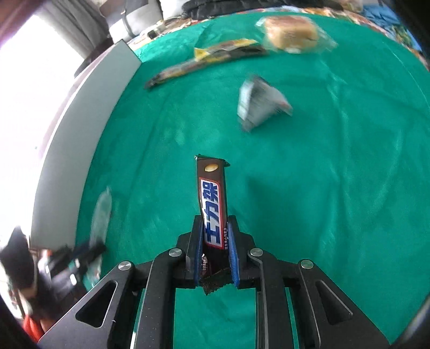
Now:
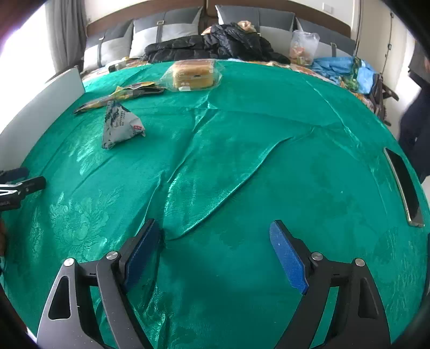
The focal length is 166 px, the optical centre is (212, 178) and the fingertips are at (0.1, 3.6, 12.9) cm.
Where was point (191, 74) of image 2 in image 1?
[301, 36]
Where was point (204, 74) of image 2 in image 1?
[313, 36]
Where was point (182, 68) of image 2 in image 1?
[287, 28]
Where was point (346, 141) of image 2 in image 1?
out of view
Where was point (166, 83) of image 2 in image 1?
[266, 42]
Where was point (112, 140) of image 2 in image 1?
[255, 121]
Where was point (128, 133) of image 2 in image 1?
[272, 112]
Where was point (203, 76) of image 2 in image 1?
[313, 39]
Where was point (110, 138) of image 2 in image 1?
[251, 119]
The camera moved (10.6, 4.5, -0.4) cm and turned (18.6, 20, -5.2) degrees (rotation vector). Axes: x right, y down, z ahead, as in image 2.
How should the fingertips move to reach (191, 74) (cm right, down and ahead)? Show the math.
Match in image 1: (301, 36)
Lens distortion: too large to triangulate
Depth ≈ 23.7 cm
Right of the camera ≈ -3.5 cm
Down from the camera ≈ -17.4 cm
Offset = (right, down, depth) - fingertips = (-3.5, -17.4, 23.7) - (0.1, 3.6, 12.9) = (-3.6, -21.0, 10.8) cm
Between the fingers? no
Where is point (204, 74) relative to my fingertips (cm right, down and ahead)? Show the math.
Match in image 1: (313, 36)
Lens distortion: too large to triangulate
Depth ≈ 23.5 cm
Right of the camera ≈ -1.2 cm
Down from the camera ≈ -17.1 cm
Offset = (right, down, depth) - fingertips = (-1.2, -17.1, 23.5) - (0.1, 3.6, 12.9) = (-1.3, -20.7, 10.6) cm
Between the fingers? no
